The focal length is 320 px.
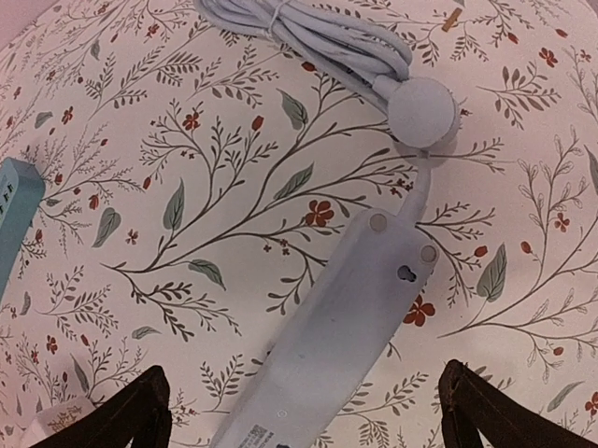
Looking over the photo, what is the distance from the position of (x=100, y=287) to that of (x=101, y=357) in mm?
53

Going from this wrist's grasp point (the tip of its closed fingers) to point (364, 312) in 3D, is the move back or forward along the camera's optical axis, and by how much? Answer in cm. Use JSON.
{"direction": "forward", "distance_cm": 4.6}

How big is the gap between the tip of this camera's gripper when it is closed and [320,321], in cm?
4.8

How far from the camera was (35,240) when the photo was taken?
0.213 metres

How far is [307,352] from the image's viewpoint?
13.7cm

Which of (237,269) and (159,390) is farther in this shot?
(237,269)

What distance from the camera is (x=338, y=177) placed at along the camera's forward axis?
0.177 metres

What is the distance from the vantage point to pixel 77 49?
9.39 inches

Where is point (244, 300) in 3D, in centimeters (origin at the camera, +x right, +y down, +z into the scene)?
(-3.2, 4.4, 17.6)

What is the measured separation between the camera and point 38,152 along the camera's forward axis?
0.226m

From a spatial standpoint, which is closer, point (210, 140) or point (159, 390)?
point (159, 390)

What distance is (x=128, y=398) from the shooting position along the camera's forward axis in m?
0.069

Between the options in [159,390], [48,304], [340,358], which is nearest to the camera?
[159,390]

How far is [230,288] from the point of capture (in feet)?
0.585

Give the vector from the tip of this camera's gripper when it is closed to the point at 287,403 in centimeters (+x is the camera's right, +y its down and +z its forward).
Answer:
(-0.7, 3.4, 4.2)

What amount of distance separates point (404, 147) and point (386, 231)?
0.201ft

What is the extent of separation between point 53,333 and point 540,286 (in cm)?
35.3

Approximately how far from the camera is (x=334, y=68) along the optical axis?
0.180 metres

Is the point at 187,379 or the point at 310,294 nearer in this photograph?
the point at 310,294

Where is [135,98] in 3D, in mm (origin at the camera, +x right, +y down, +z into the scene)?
(-127, -95, 210)

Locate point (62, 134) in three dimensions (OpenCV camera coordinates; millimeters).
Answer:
(-212, -78, 222)

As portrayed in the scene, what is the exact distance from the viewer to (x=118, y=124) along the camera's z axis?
0.210m

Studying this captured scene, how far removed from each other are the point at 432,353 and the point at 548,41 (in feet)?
0.789

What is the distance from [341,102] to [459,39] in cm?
10.0

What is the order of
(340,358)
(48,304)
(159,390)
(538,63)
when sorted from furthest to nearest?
1. (48,304)
2. (538,63)
3. (340,358)
4. (159,390)

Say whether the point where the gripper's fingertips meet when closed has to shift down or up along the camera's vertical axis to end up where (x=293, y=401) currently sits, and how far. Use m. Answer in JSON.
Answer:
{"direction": "down", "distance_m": 0.033}

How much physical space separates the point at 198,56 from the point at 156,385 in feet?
0.701
